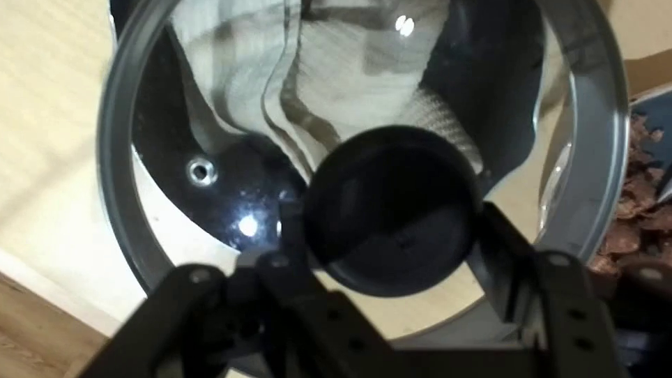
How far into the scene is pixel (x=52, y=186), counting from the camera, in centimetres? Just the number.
35.6

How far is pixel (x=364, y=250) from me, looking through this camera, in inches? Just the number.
6.0

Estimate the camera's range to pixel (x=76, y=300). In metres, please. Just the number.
0.383

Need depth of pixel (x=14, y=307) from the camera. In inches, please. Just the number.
50.9

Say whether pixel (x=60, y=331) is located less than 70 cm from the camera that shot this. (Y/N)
N

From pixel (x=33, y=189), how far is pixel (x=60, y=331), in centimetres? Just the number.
116.9

